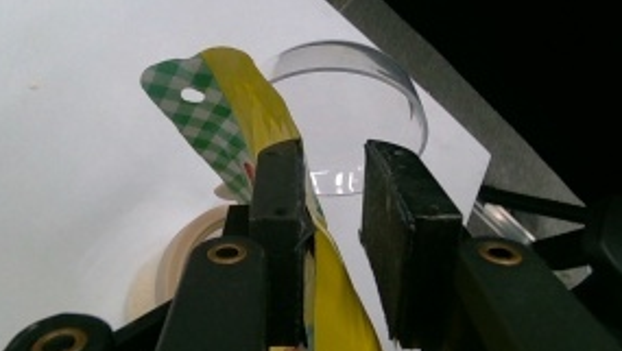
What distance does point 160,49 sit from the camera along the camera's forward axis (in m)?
0.337

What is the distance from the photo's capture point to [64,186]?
27.2cm

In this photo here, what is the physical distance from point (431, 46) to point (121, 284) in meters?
1.269

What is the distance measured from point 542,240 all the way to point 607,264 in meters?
1.196

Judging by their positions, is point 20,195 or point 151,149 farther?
point 151,149

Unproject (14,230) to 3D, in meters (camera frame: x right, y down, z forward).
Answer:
(-0.163, 0.030, 0.251)

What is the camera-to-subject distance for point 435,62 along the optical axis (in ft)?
4.647

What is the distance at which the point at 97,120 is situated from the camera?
0.295 meters

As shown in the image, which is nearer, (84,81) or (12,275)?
(12,275)

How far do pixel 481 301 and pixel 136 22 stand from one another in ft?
1.089

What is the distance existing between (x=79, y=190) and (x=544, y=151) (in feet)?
4.518

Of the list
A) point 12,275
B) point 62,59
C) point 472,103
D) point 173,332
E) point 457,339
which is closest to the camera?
point 173,332

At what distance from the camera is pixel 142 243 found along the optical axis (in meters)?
0.284

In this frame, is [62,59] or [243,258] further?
[62,59]

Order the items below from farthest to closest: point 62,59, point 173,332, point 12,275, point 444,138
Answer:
point 444,138
point 62,59
point 12,275
point 173,332

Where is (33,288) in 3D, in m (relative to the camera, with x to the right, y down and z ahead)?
(-0.149, 0.061, 0.246)

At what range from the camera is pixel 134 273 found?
10.84 inches

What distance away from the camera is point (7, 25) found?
0.942ft

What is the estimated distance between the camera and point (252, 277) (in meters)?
0.068

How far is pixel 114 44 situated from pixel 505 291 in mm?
319

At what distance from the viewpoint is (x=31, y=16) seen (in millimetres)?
297

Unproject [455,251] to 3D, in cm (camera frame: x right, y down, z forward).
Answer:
(2.4, 1.3, 8.0)

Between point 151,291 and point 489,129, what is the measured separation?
1470mm
